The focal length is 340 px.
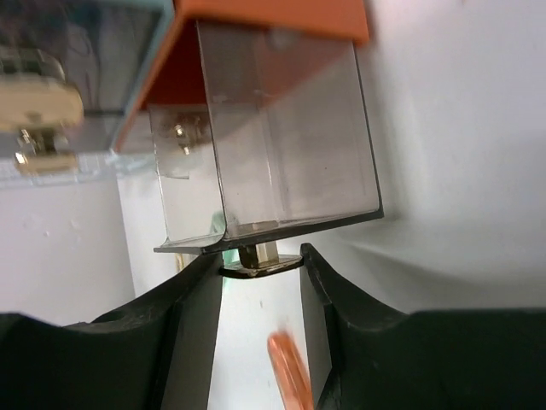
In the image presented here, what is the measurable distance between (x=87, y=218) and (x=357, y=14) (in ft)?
3.000

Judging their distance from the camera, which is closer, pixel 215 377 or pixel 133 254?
pixel 215 377

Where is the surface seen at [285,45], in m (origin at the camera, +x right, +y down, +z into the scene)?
(0.003, -0.052, 0.108)

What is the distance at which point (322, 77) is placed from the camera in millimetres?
116

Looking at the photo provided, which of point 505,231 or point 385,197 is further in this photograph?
point 385,197

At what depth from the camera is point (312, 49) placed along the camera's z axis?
11.4cm

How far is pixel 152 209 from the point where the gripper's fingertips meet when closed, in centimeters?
38.4

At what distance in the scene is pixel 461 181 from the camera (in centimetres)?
10.7

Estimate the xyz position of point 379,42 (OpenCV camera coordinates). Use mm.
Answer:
(39, -61, 125)

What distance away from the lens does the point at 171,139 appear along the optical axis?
0.600 ft

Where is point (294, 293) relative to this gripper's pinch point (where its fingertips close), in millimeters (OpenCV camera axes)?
(17, 32, 51)

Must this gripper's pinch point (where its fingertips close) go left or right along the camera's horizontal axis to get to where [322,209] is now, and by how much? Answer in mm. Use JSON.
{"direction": "right", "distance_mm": 21}

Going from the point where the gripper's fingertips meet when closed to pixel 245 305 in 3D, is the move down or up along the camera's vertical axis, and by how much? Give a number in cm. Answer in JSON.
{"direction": "down", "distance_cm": 5.7}

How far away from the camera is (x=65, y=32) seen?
87 millimetres

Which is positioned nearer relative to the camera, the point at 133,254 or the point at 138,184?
the point at 138,184

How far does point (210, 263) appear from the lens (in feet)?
0.388

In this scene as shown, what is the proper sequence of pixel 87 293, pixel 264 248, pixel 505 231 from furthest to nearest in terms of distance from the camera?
pixel 87 293
pixel 264 248
pixel 505 231

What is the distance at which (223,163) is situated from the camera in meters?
0.102

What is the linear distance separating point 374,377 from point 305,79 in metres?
0.093

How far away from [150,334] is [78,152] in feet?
0.574

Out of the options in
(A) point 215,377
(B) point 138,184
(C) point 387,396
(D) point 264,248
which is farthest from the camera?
(B) point 138,184

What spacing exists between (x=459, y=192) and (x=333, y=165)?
41mm

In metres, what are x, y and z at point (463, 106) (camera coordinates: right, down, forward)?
(0.058, -0.031, 0.103)

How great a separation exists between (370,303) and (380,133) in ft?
0.242

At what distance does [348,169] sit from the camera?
0.121 meters

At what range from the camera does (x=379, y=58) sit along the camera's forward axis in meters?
0.126

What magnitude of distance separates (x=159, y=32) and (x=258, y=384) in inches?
10.07
